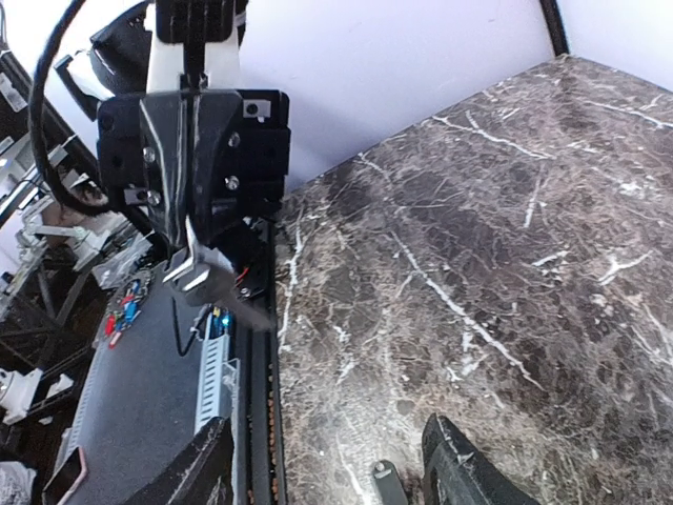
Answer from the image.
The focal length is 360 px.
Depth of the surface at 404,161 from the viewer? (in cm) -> 57.1
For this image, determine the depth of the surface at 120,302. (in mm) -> 745
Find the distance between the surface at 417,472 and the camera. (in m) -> 0.245
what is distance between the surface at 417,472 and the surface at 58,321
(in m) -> 3.654
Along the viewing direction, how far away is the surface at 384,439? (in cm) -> 28.1
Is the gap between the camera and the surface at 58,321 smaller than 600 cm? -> Yes
